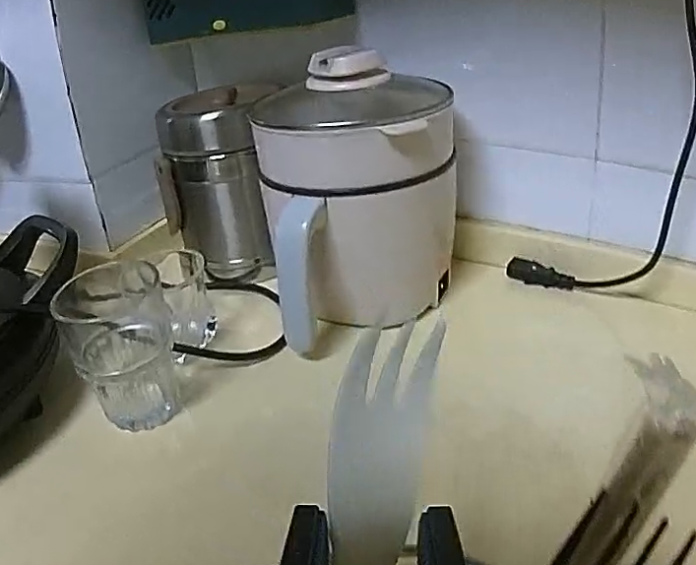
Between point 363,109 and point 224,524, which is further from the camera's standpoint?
point 363,109

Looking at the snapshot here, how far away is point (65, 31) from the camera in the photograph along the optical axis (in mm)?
518

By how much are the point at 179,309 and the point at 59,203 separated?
243 millimetres

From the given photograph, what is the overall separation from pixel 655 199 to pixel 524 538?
332mm

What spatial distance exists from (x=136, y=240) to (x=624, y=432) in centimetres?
52.3

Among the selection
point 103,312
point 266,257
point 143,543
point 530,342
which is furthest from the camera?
point 266,257

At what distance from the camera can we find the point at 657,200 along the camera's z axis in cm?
49.0

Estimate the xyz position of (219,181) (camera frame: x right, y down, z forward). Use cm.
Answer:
(-12.1, -9.7, 56.0)

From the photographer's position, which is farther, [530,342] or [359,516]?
[530,342]

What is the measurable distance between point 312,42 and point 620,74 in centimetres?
30.1

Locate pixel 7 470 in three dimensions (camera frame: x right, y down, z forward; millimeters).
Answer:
(-268, 136, 403)

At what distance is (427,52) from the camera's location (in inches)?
21.16

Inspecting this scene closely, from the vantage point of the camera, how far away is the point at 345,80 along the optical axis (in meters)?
0.466

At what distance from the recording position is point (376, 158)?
0.436m

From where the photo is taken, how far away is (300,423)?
428mm

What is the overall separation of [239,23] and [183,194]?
175mm

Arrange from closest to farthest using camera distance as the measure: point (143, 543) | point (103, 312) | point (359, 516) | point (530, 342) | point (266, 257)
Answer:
point (359, 516) → point (143, 543) → point (103, 312) → point (530, 342) → point (266, 257)

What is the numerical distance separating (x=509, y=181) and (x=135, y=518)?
1.424ft

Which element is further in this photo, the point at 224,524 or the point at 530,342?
the point at 530,342

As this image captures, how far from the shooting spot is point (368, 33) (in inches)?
21.86

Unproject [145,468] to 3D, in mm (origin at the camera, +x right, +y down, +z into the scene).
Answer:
(-145, 128, 399)

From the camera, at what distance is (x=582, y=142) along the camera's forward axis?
0.504 m

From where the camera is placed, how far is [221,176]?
0.557 metres
